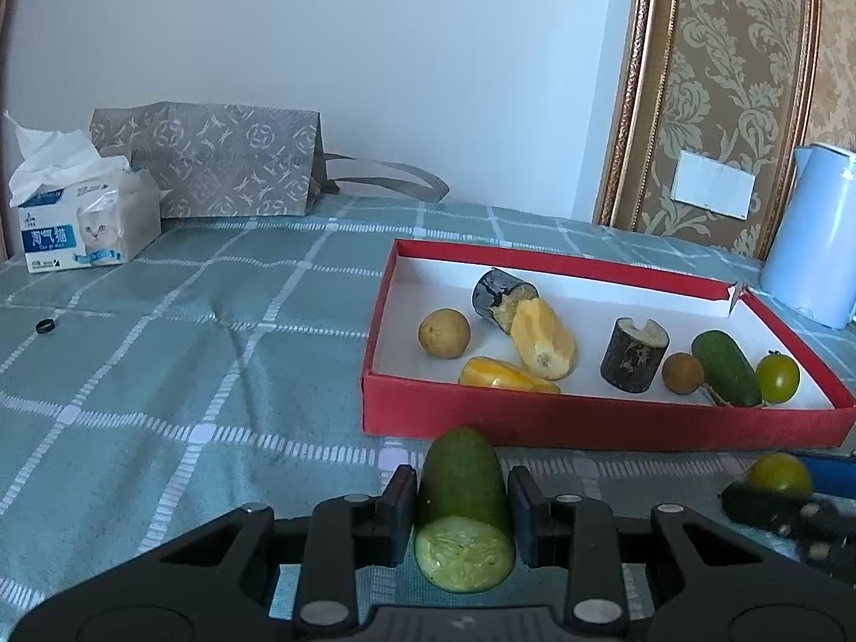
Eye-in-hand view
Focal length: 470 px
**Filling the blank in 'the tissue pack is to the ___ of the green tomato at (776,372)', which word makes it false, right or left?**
right

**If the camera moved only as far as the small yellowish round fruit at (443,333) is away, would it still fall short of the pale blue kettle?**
yes

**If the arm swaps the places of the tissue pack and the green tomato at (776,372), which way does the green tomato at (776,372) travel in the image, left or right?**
left

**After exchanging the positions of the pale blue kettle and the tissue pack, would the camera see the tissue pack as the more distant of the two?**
yes

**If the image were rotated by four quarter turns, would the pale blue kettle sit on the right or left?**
right

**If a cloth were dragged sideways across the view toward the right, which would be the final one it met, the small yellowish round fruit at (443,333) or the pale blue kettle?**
the pale blue kettle

